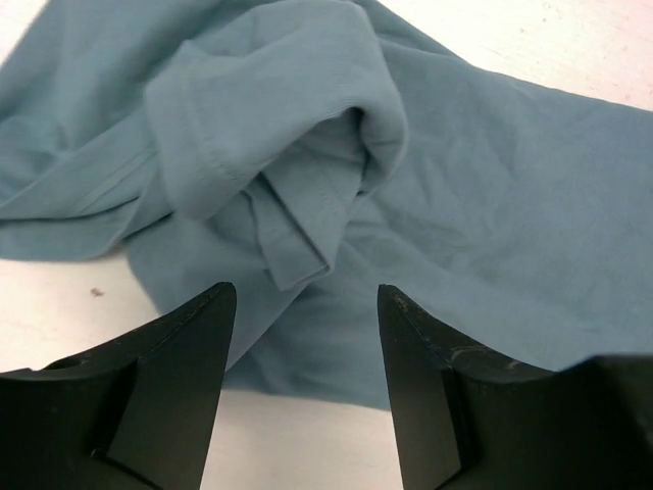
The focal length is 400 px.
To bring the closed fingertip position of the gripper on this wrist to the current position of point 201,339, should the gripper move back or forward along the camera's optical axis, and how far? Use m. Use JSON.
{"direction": "back", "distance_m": 0.037}

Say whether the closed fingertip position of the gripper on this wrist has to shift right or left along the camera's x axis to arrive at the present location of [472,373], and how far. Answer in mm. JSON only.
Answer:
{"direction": "right", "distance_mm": 31}

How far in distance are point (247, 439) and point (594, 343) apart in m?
0.219

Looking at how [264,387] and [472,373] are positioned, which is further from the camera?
[264,387]

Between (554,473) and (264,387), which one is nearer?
(554,473)

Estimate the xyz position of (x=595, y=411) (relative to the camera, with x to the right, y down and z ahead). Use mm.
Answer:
(26, 15, 37)

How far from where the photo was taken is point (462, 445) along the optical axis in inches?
2.48

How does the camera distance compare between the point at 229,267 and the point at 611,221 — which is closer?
the point at 229,267

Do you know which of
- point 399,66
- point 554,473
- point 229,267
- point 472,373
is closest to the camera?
point 554,473

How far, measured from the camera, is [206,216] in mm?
138

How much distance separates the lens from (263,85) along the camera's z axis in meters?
0.123

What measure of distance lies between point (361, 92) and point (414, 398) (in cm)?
9.1

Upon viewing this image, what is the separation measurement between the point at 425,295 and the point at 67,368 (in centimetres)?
19.6

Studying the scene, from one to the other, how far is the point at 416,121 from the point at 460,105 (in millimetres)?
27

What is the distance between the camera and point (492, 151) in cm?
22.9

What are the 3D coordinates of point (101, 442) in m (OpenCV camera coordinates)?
(-0.035, 0.031, 0.064)

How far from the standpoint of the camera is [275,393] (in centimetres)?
23.5

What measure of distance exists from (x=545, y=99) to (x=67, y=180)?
0.259 metres

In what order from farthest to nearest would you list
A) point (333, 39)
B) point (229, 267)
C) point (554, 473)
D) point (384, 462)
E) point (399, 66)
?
1. point (384, 462)
2. point (399, 66)
3. point (229, 267)
4. point (333, 39)
5. point (554, 473)

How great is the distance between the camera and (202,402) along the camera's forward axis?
0.375ft

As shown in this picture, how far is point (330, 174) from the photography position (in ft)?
0.574

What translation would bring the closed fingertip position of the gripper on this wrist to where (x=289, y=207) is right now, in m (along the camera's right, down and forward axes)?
(-0.008, -0.035, 0.030)

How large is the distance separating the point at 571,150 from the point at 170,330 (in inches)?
9.47

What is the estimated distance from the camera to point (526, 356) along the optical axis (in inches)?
9.54

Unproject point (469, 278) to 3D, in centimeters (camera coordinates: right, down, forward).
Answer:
(8.9, 1.7, 23.5)

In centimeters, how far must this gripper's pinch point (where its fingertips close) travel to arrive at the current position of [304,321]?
8.6

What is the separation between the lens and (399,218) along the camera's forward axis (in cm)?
23.0
